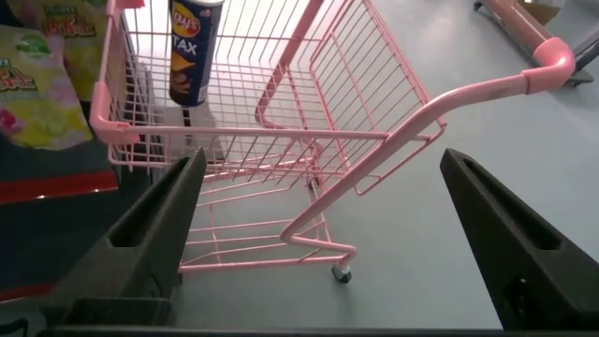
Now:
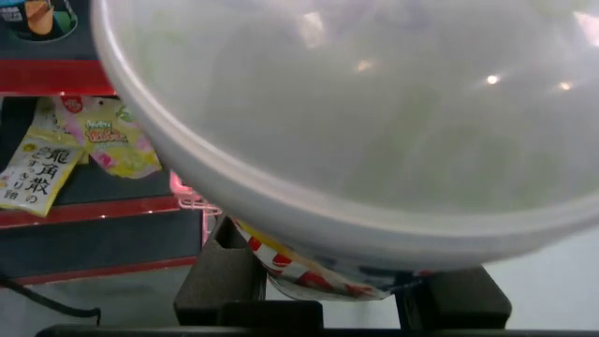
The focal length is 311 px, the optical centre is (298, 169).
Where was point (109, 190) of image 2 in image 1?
[17, 165]
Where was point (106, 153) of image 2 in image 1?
[7, 110]
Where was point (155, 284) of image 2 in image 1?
hidden
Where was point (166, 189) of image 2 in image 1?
[97, 162]
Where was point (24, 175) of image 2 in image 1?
out of view
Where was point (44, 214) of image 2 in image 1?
out of view
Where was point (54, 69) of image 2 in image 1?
out of view
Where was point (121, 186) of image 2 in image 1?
[34, 160]
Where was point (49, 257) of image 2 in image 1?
out of view
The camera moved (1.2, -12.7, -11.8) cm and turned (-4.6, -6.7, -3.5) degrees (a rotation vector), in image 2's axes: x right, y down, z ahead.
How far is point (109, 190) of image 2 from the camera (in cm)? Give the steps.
Same point in image 1: (17, 165)
Lens distortion: small
Corrected for the turn = (17, 165) rotated by (4.6, 6.7, 3.5) degrees = (77, 127)
Disparity in y = 127 - 190 = -63 px
Pixels from centre = 127 - 169 = -42 px
Depth = (focal length * move down - pixels from centre * move ahead) / disparity = (311 * (-12.7) - (-42) * (-11.8)) / (-63) = (-3949.7 - 495.6) / (-63) = -4445.3 / (-63) = 70.6 cm
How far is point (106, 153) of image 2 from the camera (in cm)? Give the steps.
Same point in image 1: (7, 110)
Lens distortion: small
Corrected for the turn = (7, 110) rotated by (4.6, 6.7, 3.5) degrees = (68, 75)
Disparity in y = 75 - 153 = -78 px
Pixels from centre = 75 - 169 = -94 px
Depth = (focal length * move down - pixels from centre * move ahead) / disparity = (311 * (-12.7) - (-94) * (-11.8)) / (-78) = (-3949.7 - 1109.2) / (-78) = -5058.9 / (-78) = 64.9 cm
